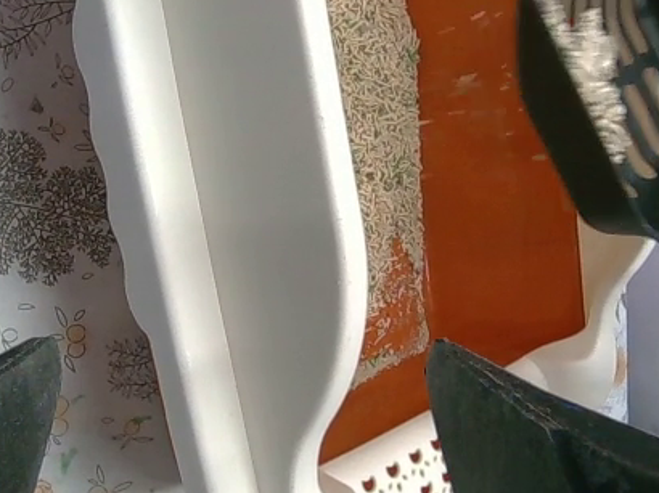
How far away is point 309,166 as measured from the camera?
0.599 feet

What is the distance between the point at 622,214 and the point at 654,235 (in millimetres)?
13

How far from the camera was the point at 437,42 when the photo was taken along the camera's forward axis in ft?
1.361

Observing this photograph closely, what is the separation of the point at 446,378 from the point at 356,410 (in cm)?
25.9

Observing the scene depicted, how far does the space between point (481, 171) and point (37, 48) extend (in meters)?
0.275

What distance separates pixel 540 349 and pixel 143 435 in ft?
0.761

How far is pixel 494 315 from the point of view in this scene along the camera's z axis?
0.430 meters

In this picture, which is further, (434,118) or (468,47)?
(434,118)

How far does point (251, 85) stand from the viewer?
189mm

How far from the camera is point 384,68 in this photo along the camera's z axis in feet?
1.357

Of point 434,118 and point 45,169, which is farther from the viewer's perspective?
point 434,118

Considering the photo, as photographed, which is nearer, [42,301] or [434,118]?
[42,301]

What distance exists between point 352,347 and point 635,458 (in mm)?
115

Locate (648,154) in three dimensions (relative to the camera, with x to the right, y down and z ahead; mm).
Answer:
(123, -35, 263)

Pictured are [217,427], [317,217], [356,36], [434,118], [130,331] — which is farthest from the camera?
[434,118]

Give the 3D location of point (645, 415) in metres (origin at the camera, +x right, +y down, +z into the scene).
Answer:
(0.339, 0.183, 0.715)

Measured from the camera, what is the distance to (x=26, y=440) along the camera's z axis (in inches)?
4.74

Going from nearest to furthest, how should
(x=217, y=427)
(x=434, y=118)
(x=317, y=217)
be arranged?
(x=317, y=217), (x=217, y=427), (x=434, y=118)

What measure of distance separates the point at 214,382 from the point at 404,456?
0.387 feet

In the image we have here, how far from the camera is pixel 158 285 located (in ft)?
0.671

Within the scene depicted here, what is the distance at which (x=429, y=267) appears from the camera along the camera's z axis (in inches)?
17.84

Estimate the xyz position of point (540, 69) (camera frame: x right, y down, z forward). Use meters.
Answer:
(0.068, -0.058, 0.219)

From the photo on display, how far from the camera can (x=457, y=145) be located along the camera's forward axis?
1.407ft
